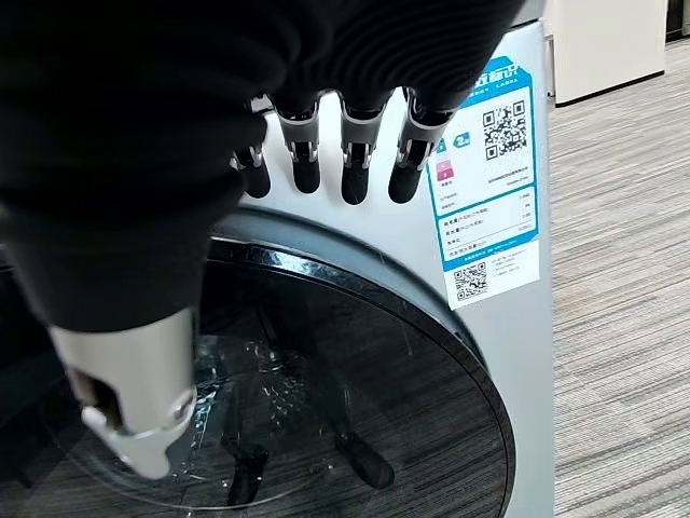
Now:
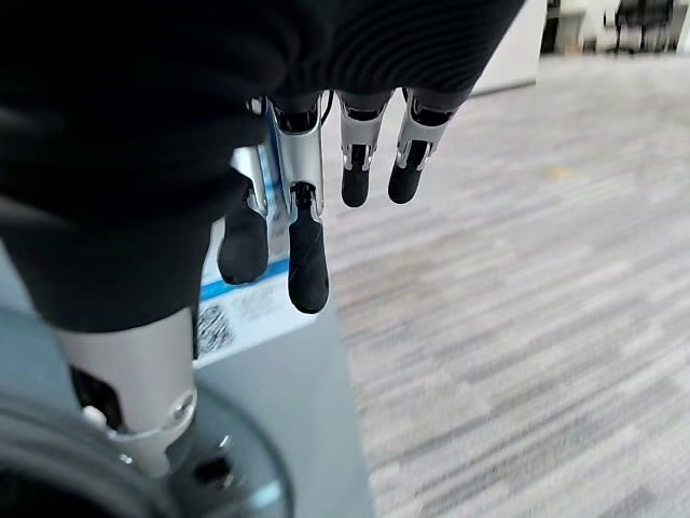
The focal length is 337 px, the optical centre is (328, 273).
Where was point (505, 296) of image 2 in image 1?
[657, 311]
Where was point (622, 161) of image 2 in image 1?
out of view
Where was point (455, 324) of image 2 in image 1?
[599, 342]
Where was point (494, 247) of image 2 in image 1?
[637, 259]
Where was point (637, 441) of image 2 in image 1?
out of view
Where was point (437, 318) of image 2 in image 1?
[575, 336]
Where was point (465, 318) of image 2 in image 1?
[610, 336]
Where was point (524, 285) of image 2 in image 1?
[681, 298]
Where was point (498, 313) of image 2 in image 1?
[651, 330]
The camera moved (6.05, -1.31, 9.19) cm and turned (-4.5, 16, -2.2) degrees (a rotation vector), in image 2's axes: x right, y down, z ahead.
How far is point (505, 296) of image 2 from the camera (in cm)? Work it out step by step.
Same point in image 1: (657, 311)
Lens distortion: small
With the camera's turn undone = (657, 311) rotated by (4.5, -16, 2.2) degrees = (507, 288)
Shift in y = 288 - 296 = -8 px, too small to triangulate
Estimated depth ≈ 84.3 cm
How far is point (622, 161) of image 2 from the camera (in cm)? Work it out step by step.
Same point in image 1: out of view, so can't triangulate
Estimated depth ≈ 146.1 cm
